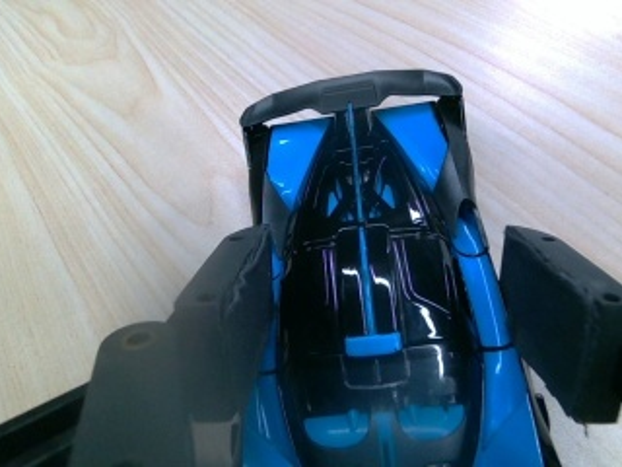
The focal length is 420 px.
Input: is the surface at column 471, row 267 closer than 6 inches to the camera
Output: Yep
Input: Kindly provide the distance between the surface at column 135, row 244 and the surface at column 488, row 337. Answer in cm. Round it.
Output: 13 centimeters
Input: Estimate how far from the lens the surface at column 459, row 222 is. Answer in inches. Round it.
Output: 4 inches
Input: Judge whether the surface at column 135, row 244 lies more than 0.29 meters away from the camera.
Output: Nope
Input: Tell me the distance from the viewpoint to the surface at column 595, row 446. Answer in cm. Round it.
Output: 10 centimeters
